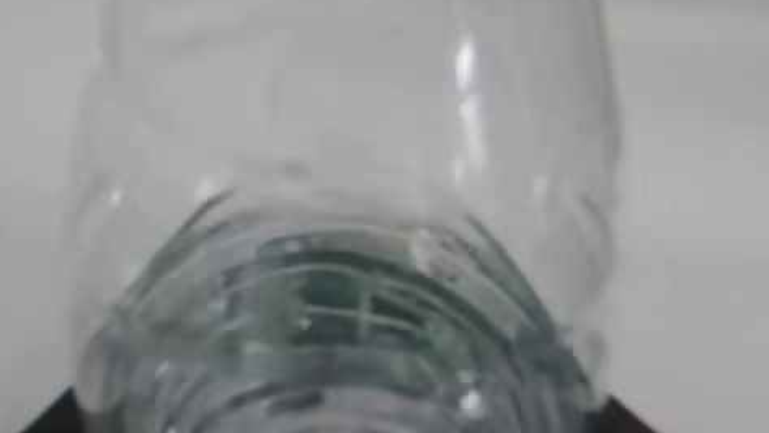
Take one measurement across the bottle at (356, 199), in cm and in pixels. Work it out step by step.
Real size ≈ 20.0 cm
Edges: (72, 199), (614, 199)
Size in pixels = 614 − 72 = 542 px
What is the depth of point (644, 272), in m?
0.263
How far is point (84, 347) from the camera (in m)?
0.225
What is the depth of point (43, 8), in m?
0.450
